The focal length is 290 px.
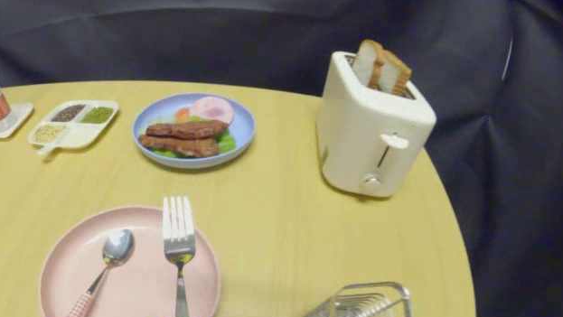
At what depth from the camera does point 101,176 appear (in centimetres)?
37.6

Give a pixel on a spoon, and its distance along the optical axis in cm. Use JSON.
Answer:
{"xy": [95, 283], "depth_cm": 23.6}

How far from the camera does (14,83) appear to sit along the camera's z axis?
620mm

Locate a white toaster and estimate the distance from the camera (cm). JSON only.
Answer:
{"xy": [370, 130], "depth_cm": 35.4}

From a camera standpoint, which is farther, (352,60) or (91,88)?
(91,88)

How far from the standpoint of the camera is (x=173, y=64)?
696mm

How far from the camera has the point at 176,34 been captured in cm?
64.0

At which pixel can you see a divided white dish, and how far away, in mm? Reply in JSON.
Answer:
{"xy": [74, 121], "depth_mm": 444}

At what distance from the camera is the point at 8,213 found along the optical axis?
10.91 inches

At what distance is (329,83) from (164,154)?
30.1 cm

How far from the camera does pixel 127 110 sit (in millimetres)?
522

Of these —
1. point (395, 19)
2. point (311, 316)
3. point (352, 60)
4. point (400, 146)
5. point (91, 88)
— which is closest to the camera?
point (311, 316)

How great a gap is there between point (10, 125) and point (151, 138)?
35.3cm

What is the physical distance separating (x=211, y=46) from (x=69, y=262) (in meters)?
0.638

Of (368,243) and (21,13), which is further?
(21,13)

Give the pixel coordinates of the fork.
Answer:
(179, 239)

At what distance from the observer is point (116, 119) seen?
49.2cm

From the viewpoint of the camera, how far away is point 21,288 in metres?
0.206

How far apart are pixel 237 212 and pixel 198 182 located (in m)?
0.080

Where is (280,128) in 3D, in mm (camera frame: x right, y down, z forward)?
(0, -64, 545)

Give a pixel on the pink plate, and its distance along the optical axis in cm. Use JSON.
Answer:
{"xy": [140, 310], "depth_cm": 23.7}

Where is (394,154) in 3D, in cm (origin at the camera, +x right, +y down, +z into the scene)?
(15.4, -1.1, 37.0)
